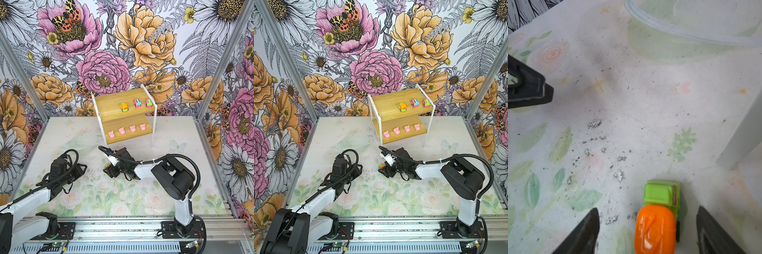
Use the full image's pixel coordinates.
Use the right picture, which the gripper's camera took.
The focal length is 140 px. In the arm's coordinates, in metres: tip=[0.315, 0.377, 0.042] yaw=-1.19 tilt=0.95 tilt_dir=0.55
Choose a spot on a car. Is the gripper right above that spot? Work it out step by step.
Car: pixel (657, 219)
Where the gripper would land: (646, 215)
Offset right in the picture ≈ 0.008 m
Offset up in the picture ≈ -0.002 m
Picture right, in the arm's axes = (cos(yaw), sin(yaw)) = (cos(-1.19), sin(-1.19)) = (0.372, -0.928)
Picture up, in the arm's axes = (-sin(yaw), cos(yaw)) = (0.928, 0.372)
Move = offset right · picture right + offset up · picture up = 0.008 · (0.372, -0.928) + (-0.002) · (0.928, 0.372) = (0.001, -0.008) m
Target = tip + move = (0.315, 0.377) + (0.001, -0.008) = (0.316, 0.369) m
Length of the move = √(0.001² + (-0.008)²) = 0.008 m
Lined up (within 0.02 m)? 0.008 < 0.02, so yes
